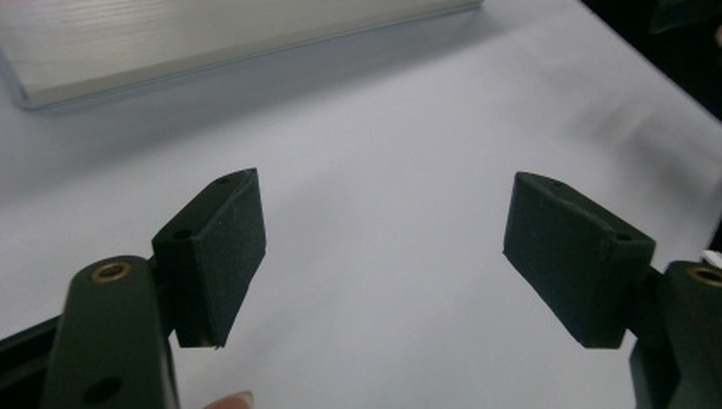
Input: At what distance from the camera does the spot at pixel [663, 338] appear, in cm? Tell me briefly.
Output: The estimated depth of the spot at pixel [663, 338] from the camera is 6.5 cm.
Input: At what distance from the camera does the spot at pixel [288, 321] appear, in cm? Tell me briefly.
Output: The estimated depth of the spot at pixel [288, 321] from the camera is 17.1 cm.
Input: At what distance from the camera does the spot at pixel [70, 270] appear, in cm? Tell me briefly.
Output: The estimated depth of the spot at pixel [70, 270] from the camera is 15.1 cm.
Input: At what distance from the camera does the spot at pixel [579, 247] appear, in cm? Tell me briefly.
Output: The estimated depth of the spot at pixel [579, 247] from the camera is 8.2 cm.
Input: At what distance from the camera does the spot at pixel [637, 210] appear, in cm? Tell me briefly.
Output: The estimated depth of the spot at pixel [637, 210] from the camera is 31.2 cm.
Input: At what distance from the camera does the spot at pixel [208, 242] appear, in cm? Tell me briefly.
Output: The estimated depth of the spot at pixel [208, 242] from the camera is 7.4 cm.
